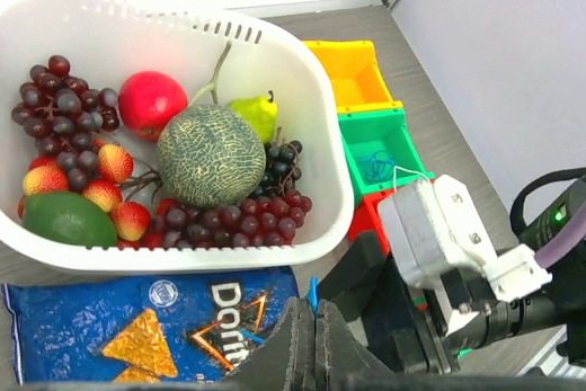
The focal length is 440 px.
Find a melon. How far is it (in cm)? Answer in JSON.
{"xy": [211, 152], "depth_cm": 45.1}
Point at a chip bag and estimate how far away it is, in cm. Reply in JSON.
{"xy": [140, 329], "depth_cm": 45.9}
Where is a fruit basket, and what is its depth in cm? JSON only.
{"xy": [117, 30], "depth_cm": 45.7}
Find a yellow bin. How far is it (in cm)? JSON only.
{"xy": [361, 90], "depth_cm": 75.0}
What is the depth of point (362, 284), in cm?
25.3
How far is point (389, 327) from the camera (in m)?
0.253
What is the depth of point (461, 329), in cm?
24.8
